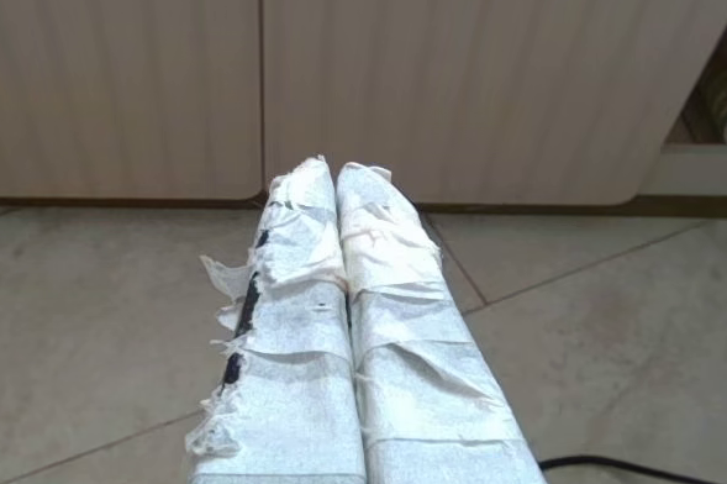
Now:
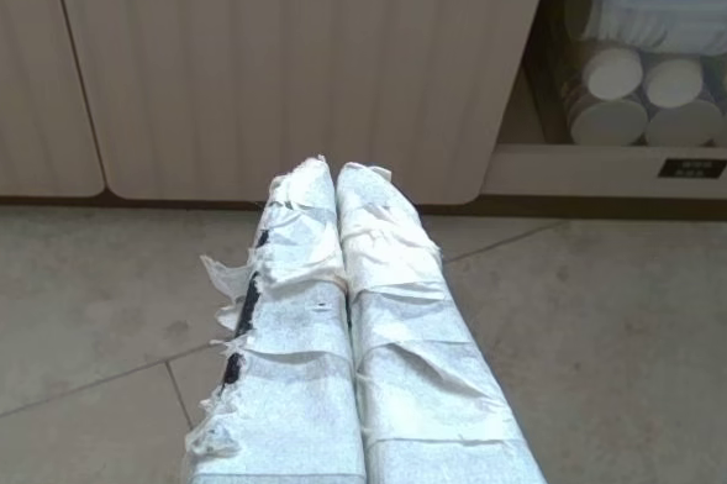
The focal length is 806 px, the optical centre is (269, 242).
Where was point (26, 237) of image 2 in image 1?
[175, 240]
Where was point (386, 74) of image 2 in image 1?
[569, 75]
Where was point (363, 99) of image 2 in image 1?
[541, 100]
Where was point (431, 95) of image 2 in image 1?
[609, 96]
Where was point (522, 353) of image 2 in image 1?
[688, 353]
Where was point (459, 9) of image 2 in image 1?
[657, 10]
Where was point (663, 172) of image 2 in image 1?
out of view
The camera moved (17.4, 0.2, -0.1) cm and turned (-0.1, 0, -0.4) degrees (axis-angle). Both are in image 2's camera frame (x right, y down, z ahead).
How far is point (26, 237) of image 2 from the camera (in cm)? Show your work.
Match in image 1: (175, 240)
Lens distortion: small
Corrected for the turn = (175, 240) rotated by (0.1, 0, 0.4) degrees = (175, 238)
Disparity in x = 175 - 26 = 149 px
Pixels from centre = 175 - 269 = -94 px
Depth = (focal length · move right - pixels from centre · move ahead) / disparity = (806 · 17.4 - (-94) · (-0.1)) / 149 = (14024.4 - 9.4) / 149 = 14015 / 149 = 94.1 cm
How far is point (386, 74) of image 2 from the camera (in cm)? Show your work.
Match in image 1: (569, 75)
Lens distortion: small
Corrected for the turn = (569, 75) rotated by (0.1, 0, 0.4) degrees = (570, 76)
Disparity in x = 570 - 386 = 184 px
Pixels from centre = 570 - 269 = 301 px
Depth = (focal length · move right - pixels from centre · move ahead) / disparity = (806 · 17.4 - 301 · (-0.1)) / 184 = (14024.4 - (-30.1)) / 184 = 14054.5 / 184 = 76.4 cm
